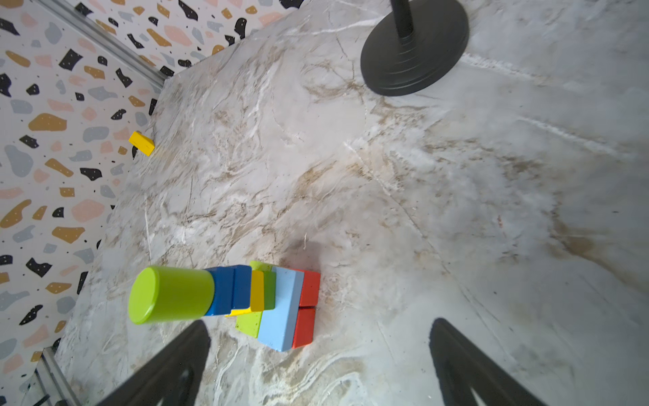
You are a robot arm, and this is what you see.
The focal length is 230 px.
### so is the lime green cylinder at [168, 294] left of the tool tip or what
Yes

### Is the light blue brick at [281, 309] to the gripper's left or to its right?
left

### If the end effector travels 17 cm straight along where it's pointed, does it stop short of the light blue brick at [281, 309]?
No

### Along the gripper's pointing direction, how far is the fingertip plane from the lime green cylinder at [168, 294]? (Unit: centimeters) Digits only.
3.3

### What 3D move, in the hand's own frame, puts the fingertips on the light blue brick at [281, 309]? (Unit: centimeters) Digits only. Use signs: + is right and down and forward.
-3.1, 7.7, 7.4

